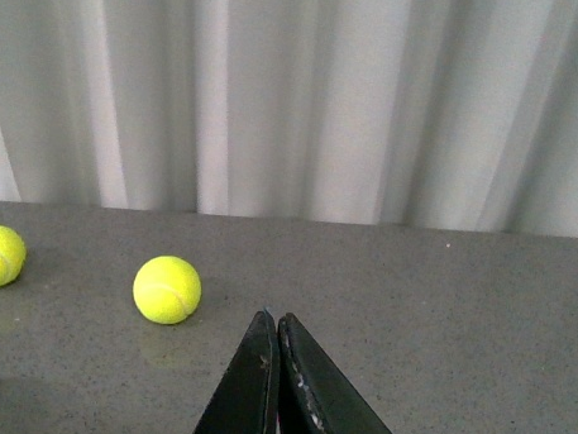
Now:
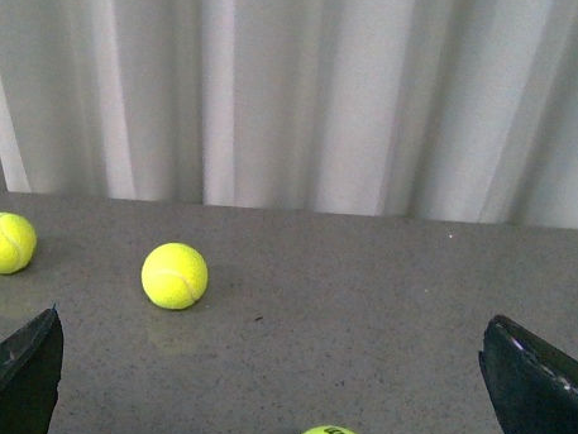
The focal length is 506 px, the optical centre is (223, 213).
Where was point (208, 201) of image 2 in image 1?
[202, 210]
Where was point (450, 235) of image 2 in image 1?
[448, 245]
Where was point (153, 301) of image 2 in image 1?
[145, 316]
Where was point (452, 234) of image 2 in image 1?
[449, 243]
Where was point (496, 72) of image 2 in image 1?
[494, 79]
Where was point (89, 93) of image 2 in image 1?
[80, 99]
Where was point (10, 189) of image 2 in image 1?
[0, 198]
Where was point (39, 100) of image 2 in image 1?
[29, 107]
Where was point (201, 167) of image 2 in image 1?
[195, 175]
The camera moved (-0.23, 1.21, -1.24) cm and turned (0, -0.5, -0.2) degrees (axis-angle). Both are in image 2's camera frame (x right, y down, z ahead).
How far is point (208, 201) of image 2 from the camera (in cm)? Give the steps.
In image 1: (202, 210)
Lens distortion: small
With the camera's turn undone = (202, 210) rotated by (0, 0.5, 0.2) degrees = (206, 210)
Disparity in y = 210 - 201 = 9 px, too small to triangulate
Estimated depth ≈ 75.2 cm
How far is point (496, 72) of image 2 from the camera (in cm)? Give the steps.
In image 1: (494, 79)
Lens distortion: small
With the camera's turn undone = (494, 79) rotated by (0, 0.5, 0.2) degrees = (500, 79)
Disparity in y = 79 - 72 = 7 px, too small to triangulate
Estimated depth ≈ 61.8 cm
